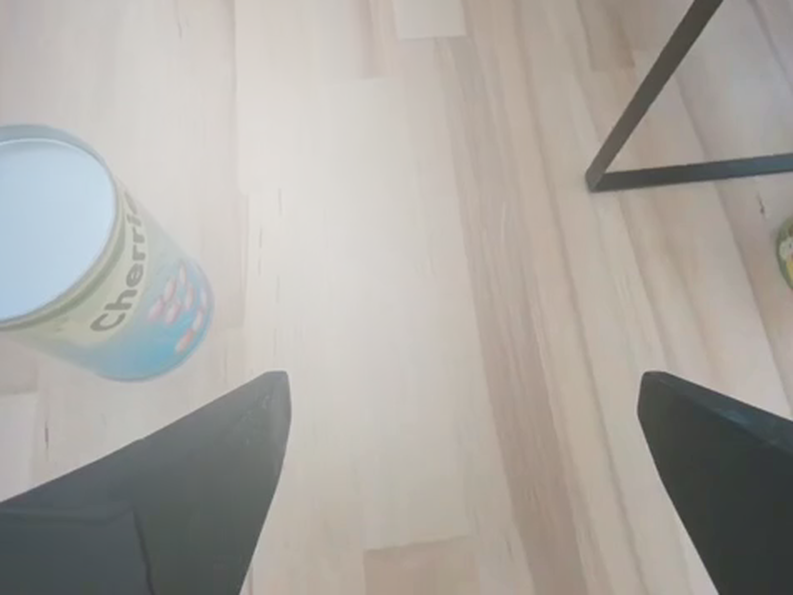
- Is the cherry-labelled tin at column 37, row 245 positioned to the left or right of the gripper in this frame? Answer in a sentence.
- The answer is left.
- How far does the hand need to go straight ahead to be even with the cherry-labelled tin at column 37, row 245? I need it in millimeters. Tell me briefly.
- 61 millimeters.
